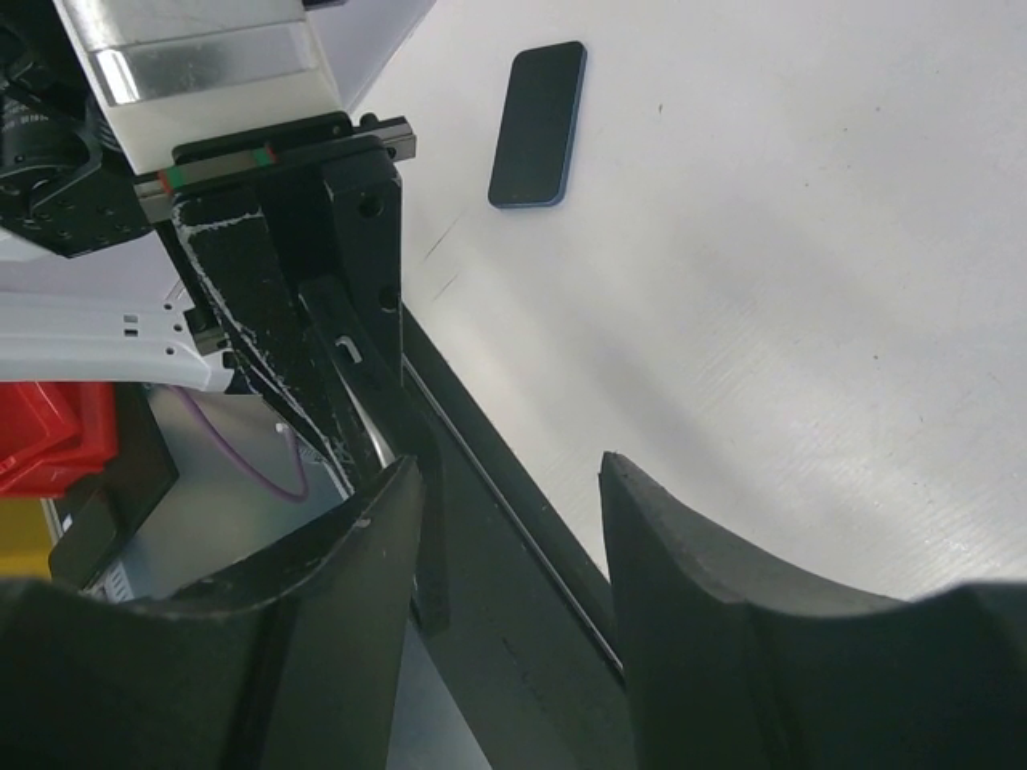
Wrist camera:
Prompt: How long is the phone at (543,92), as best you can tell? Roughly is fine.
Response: 14 centimeters.

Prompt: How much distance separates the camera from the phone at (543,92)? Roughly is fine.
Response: About 53 centimeters from the camera.

